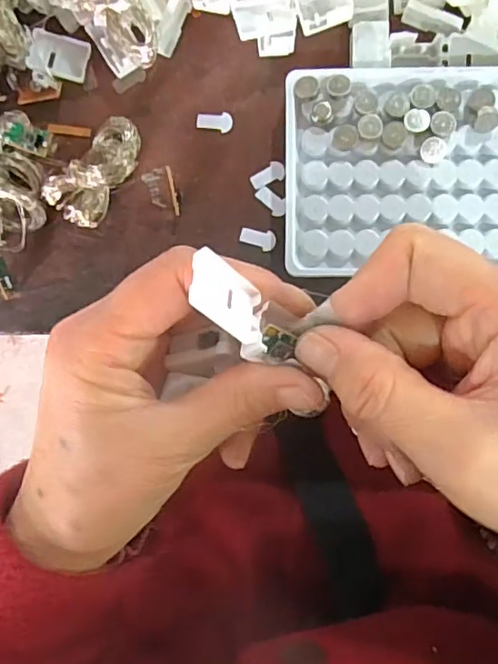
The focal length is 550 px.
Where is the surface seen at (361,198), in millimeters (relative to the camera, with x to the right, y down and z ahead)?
(51, -61, 248)

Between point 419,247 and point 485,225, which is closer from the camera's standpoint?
point 419,247

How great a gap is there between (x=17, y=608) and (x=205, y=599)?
16.9cm

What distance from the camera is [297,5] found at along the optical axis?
10.08 inches

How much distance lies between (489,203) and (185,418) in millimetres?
168

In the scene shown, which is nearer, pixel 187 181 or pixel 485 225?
pixel 485 225

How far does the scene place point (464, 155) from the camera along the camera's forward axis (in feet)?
0.80

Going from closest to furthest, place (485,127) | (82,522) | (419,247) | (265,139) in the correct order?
(419,247)
(82,522)
(485,127)
(265,139)

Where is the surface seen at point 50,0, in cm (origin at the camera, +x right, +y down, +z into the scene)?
(-9.3, -15.5, 25.8)

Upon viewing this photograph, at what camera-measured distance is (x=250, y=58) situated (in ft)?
0.88

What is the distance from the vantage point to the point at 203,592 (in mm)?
333

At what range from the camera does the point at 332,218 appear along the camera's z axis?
0.816ft

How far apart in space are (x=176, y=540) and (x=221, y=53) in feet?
0.94

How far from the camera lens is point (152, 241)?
0.893 ft

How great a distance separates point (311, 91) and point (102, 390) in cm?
16.5

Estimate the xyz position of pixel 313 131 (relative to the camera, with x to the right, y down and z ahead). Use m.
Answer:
(0.030, -0.092, 0.250)

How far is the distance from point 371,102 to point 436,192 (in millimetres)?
50

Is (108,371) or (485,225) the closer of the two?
(108,371)

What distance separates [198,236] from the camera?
0.27 m

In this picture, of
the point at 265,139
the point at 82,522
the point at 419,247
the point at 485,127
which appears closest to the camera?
the point at 419,247

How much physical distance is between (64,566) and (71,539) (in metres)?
0.01

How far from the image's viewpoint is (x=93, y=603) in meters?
0.20

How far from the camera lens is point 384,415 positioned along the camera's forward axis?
157 millimetres
